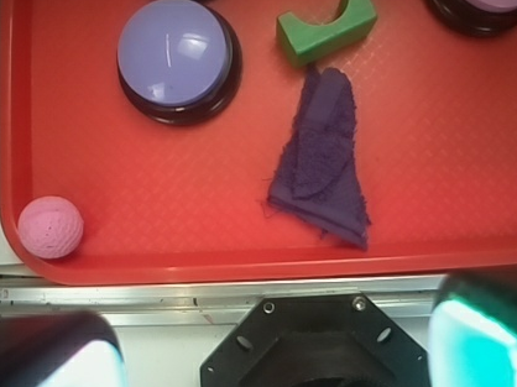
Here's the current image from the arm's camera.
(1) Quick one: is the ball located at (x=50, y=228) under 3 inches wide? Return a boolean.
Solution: true
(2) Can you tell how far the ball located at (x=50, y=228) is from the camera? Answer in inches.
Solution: 10.0 inches
